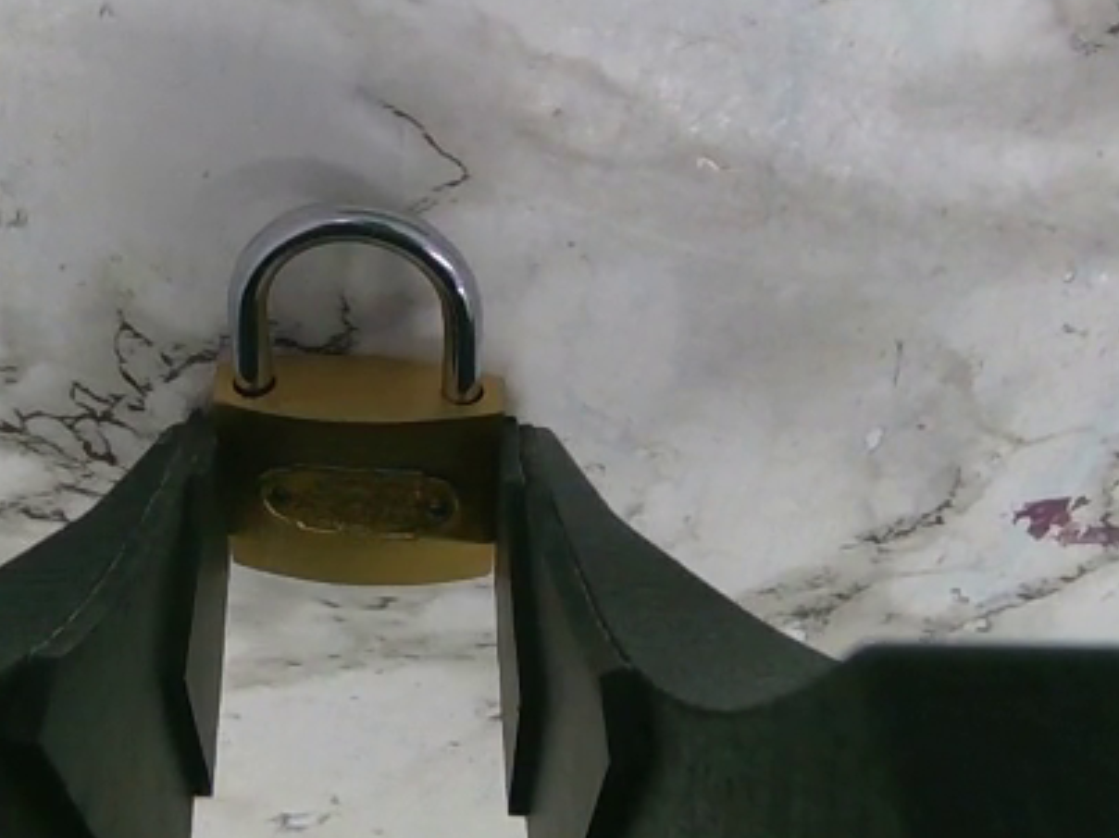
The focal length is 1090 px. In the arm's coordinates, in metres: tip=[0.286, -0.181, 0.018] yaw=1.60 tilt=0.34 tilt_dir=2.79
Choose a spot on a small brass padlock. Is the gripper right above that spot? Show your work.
Small brass padlock: at (354, 509)
Where the gripper would land: (368, 450)
Error right in the picture ≈ -0.003 m
Error up in the picture ≈ -0.001 m
Picture right, in the arm's axes = (cos(yaw), sin(yaw)) = (cos(1.60), sin(1.60)) = (-0.029, 1.000)
Picture up, in the arm's axes = (-sin(yaw), cos(yaw)) = (-1.000, -0.029)
Move = error right × picture right + error up × picture up = -0.003 × (-0.029, 1.000) + (-0.001) × (-1.000, -0.029) = (0.001, -0.003) m
Target = tip + move = (0.286, -0.181) + (0.001, -0.003) = (0.287, -0.184) m
Distance to move = √(0.001² + (-0.003)²) = 0.003 m
Lined up (within 0.02 m)? 0.003 < 0.02, so yes
